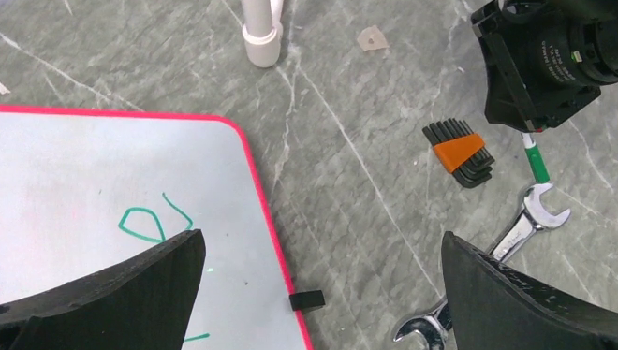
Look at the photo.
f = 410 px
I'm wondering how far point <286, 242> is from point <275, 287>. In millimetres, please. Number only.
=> 58
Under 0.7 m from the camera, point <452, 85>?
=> Yes.
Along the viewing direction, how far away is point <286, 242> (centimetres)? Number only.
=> 36.9
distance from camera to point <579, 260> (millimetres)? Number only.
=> 360
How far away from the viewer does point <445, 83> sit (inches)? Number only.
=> 17.1
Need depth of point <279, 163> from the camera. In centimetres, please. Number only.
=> 39.9
